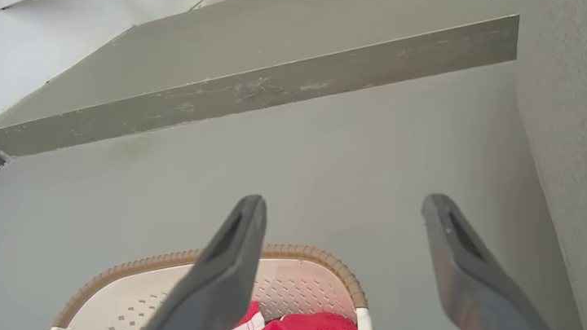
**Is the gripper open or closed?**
The gripper is open.

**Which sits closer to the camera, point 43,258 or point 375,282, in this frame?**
point 375,282

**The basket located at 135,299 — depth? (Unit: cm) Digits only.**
38.9

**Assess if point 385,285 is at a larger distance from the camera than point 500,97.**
no

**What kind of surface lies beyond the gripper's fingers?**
A plain grey surface with a raised ledge.

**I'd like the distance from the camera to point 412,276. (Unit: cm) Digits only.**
40.2

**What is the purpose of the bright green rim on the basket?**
The rim of the basket is not bright green but tan or brown.

